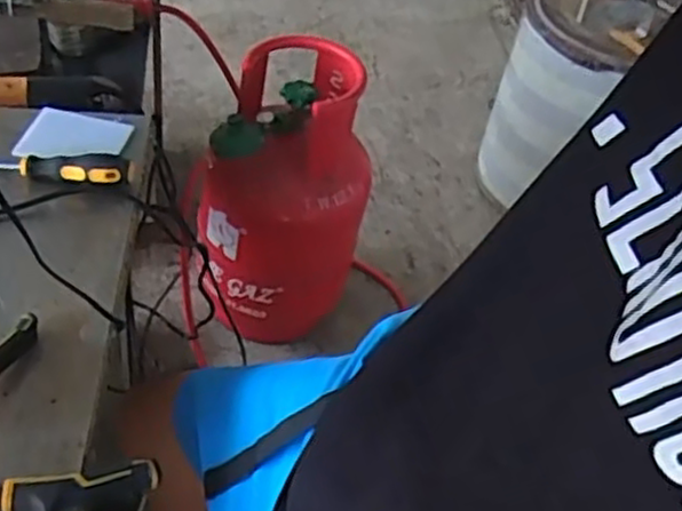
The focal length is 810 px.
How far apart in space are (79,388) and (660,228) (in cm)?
43.9

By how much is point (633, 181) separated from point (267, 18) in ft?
7.724

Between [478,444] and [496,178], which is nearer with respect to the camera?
[478,444]

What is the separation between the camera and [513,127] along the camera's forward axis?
187.3cm

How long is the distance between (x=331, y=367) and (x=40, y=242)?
28.8 cm

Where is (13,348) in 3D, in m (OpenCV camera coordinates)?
(-0.254, 0.072, 0.595)

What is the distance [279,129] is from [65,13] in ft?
1.229

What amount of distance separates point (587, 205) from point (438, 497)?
15.9 cm

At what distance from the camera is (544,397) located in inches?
13.82

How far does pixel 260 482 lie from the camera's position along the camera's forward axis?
0.585m

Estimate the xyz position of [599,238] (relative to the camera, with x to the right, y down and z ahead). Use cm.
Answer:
(9.6, -0.7, 33.2)

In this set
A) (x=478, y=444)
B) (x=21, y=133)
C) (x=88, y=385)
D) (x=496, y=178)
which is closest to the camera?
(x=478, y=444)

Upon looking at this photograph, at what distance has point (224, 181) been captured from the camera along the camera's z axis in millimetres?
1294

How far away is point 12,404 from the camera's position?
0.585 metres

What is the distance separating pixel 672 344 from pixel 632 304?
0.030 m

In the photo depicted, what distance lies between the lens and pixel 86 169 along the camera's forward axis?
736 millimetres

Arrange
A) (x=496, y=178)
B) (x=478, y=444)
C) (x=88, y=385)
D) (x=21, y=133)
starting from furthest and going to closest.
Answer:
(x=496, y=178)
(x=21, y=133)
(x=88, y=385)
(x=478, y=444)

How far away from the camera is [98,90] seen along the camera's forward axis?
1.065m

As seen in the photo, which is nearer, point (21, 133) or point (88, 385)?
point (88, 385)

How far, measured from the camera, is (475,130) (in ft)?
7.245

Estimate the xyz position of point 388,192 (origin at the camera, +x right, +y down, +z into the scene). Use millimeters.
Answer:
(103, -155, 1998)

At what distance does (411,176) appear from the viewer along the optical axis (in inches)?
80.95
